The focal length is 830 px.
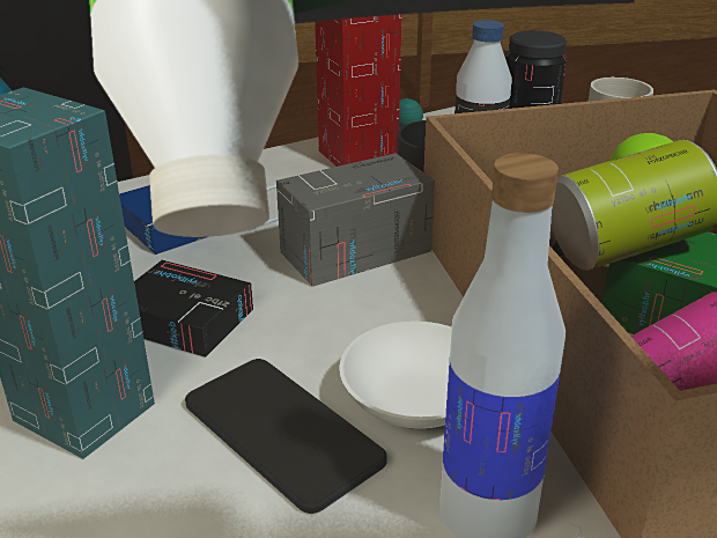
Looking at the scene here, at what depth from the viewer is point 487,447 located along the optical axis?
447 mm

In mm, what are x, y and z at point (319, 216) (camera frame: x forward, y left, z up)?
(696, 32, 43)

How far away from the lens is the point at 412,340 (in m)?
0.631

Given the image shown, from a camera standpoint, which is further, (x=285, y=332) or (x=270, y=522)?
(x=285, y=332)

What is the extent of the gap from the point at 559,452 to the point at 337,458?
148 millimetres

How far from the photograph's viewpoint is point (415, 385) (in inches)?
23.89

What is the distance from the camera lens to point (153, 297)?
0.663 m

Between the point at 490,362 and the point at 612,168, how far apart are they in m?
0.251

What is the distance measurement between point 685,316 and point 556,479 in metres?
0.133

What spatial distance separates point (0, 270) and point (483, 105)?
49.0 centimetres

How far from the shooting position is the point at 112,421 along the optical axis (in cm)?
56.5

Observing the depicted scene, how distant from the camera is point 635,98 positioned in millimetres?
785

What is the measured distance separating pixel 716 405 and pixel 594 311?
0.089 m

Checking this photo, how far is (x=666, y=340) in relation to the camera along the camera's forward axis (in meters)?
0.513

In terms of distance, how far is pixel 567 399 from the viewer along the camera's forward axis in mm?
539

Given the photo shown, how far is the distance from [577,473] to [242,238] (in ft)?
1.309

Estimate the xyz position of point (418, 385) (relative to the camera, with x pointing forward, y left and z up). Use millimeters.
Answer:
(607, -43, -85)

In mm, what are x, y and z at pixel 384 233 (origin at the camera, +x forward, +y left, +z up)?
(739, -23, 32)

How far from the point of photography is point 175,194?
20.8cm
